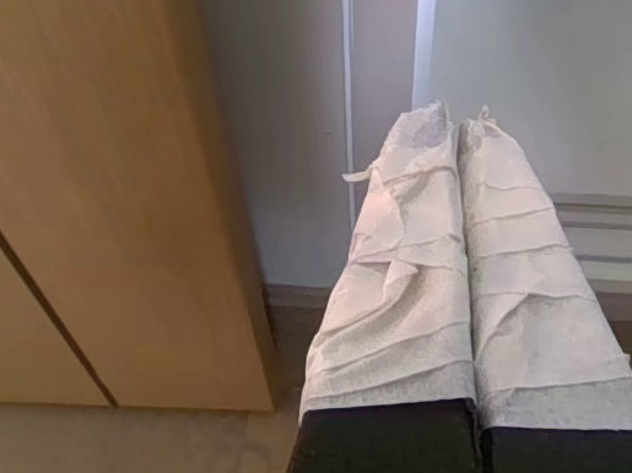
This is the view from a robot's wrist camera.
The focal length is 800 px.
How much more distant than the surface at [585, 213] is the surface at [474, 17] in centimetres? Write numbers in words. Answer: Sixteen centimetres.
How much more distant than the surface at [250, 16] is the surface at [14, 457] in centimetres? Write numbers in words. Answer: Thirty centimetres.
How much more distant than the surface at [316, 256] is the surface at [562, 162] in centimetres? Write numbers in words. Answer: Twelve centimetres.
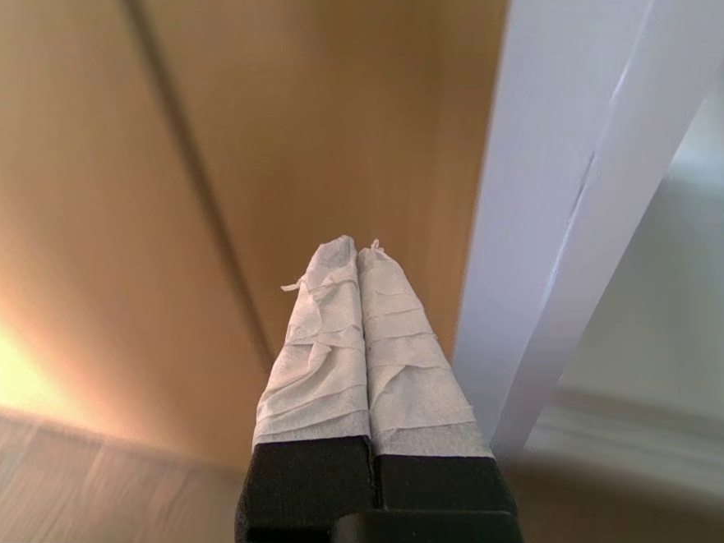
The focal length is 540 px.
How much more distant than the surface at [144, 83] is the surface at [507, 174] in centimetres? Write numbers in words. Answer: Thirteen centimetres.
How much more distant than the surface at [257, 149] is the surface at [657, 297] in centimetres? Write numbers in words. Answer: Sixty-six centimetres.
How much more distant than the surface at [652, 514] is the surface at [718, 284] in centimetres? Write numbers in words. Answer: Fifteen centimetres.
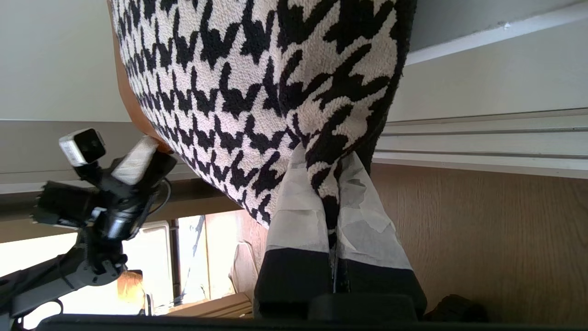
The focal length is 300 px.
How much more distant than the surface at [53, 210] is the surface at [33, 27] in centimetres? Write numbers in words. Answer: Seven centimetres.
